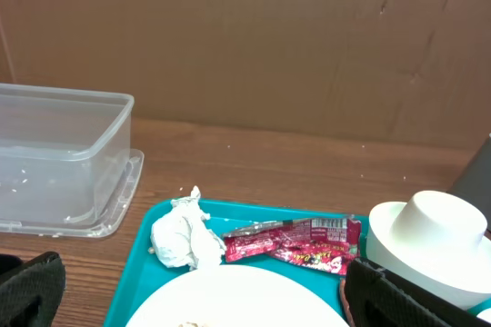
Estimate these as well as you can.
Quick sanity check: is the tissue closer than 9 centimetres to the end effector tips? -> No.
